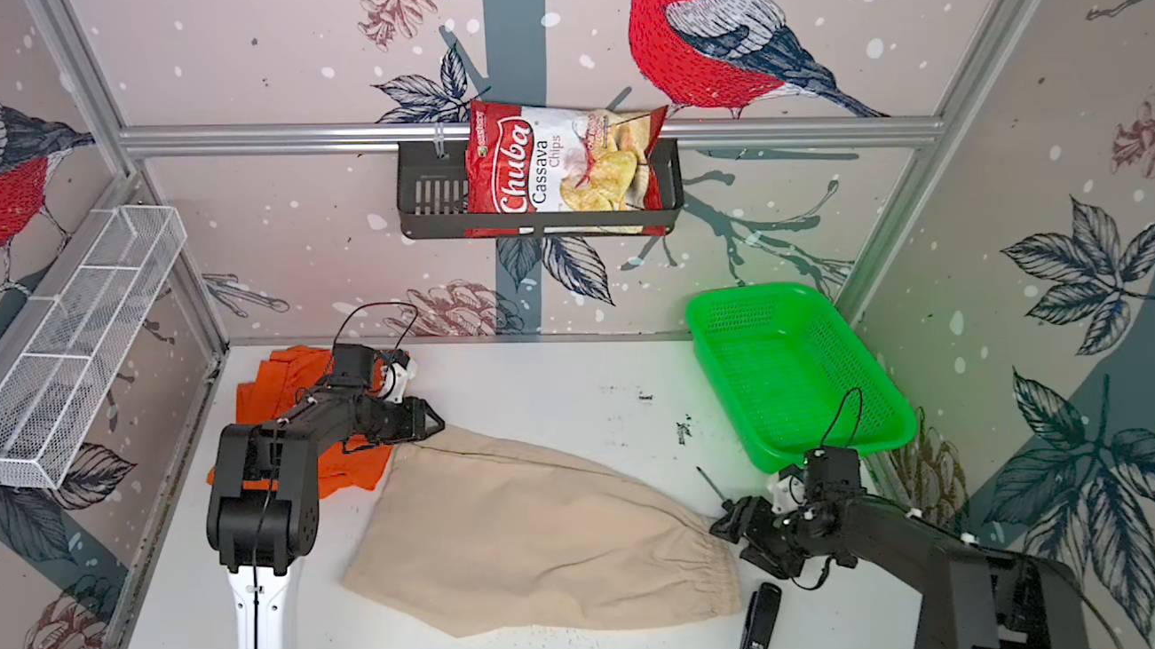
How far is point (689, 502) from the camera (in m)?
0.994
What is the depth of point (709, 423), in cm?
110.9
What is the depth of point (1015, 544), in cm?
84.3
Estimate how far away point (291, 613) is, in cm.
65.9
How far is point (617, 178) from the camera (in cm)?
88.9
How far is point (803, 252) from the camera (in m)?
1.144
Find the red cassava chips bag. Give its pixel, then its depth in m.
(518, 158), 0.889 m
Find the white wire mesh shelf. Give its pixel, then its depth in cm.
(130, 254), 92.0 cm
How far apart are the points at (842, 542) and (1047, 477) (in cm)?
32.6
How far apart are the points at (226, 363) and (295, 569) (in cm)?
70.4
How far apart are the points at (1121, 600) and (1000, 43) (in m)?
0.693
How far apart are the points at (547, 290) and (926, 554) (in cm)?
80.4
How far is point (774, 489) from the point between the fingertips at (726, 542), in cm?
10.5
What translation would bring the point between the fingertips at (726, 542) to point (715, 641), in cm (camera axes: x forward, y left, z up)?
-8.4, 4.6, -11.4
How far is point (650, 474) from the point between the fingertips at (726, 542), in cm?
15.8
